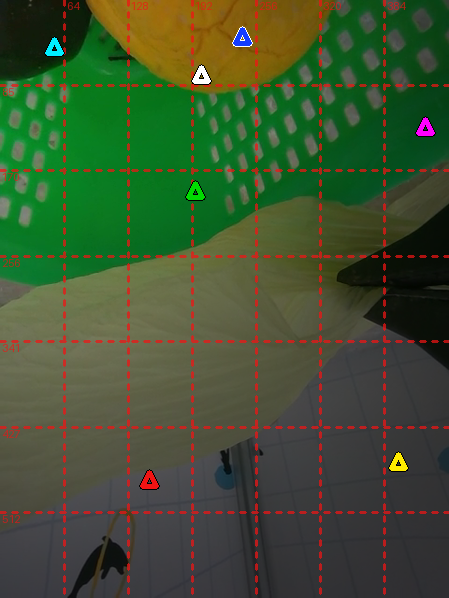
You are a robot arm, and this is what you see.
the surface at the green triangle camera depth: 14.1 centimeters
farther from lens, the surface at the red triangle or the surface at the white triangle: the surface at the red triangle
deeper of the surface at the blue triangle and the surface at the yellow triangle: the surface at the yellow triangle
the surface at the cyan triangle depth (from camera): 10.6 centimeters
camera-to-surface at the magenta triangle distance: 9.7 centimeters
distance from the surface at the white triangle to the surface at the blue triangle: 1.6 centimeters
